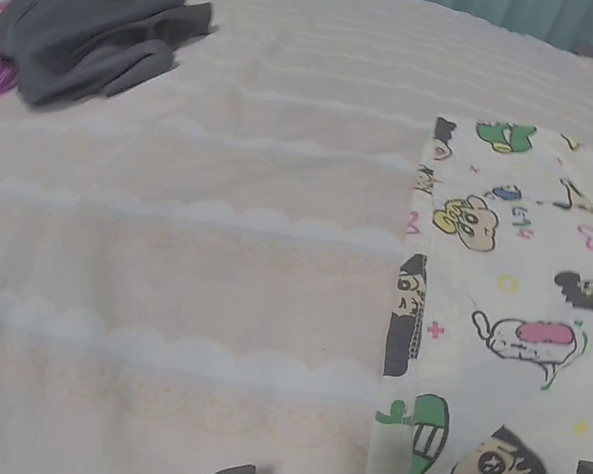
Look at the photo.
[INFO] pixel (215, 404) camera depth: 11.6 centimetres
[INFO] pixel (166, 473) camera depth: 9.9 centimetres
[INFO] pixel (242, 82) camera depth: 31.7 centimetres
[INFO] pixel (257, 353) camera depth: 13.0 centimetres
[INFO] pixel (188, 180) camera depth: 21.0 centimetres
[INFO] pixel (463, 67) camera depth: 42.1 centimetres
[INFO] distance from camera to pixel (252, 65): 35.0 centimetres
